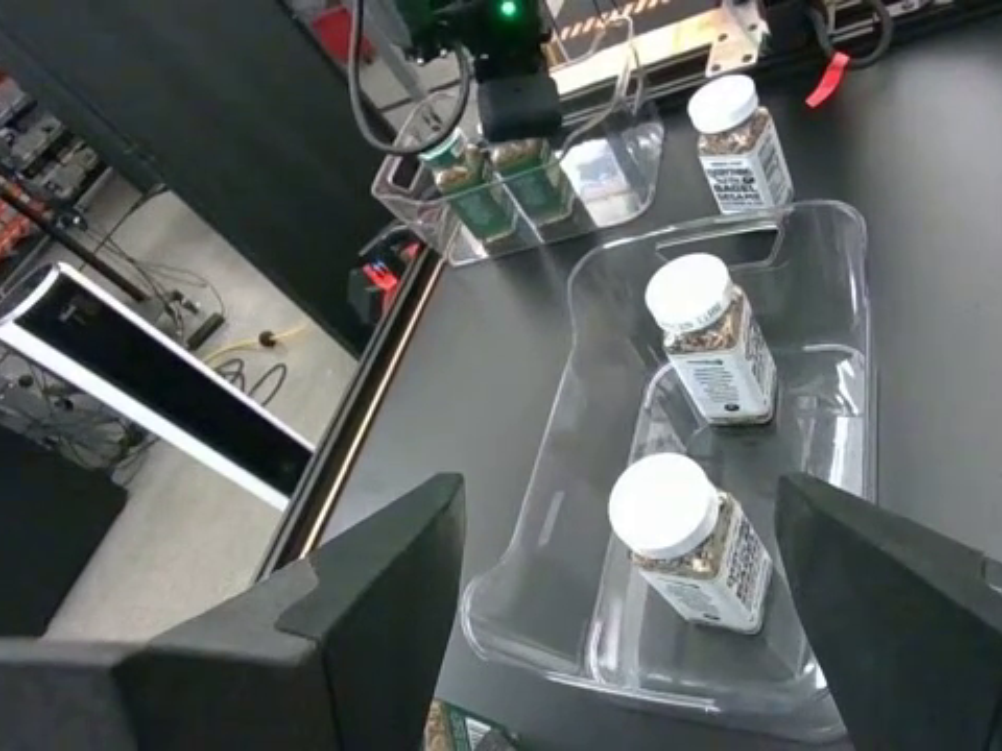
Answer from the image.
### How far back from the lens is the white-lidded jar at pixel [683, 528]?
27.5 cm

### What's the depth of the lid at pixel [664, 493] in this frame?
28.7 cm

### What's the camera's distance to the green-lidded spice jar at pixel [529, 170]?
59.4 cm

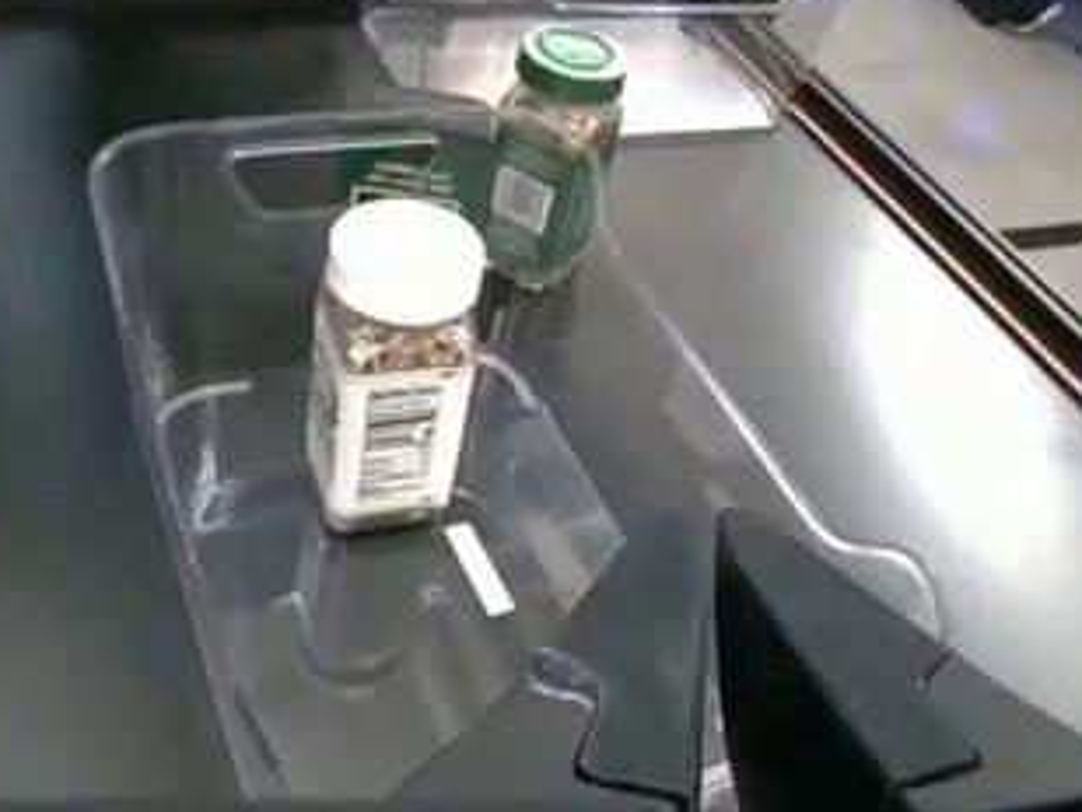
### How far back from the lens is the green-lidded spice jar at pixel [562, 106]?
46.0 cm

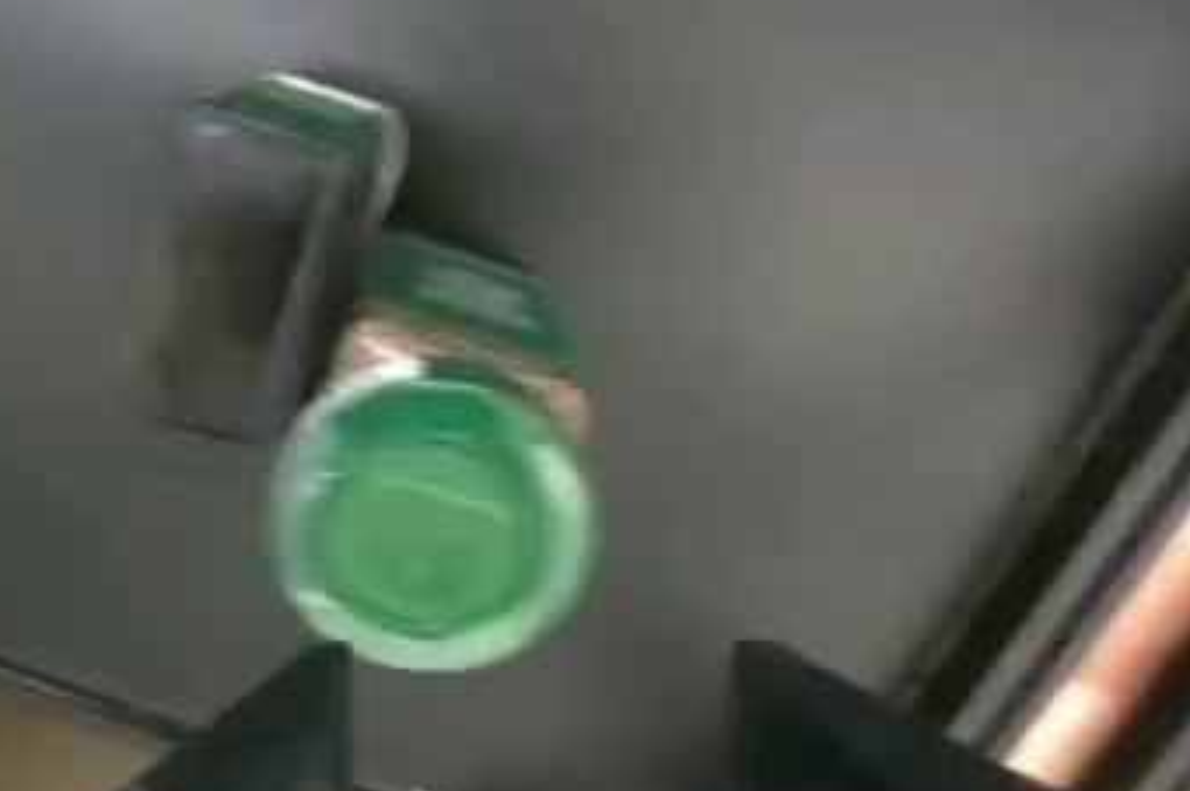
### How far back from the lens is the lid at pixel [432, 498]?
15.2 cm

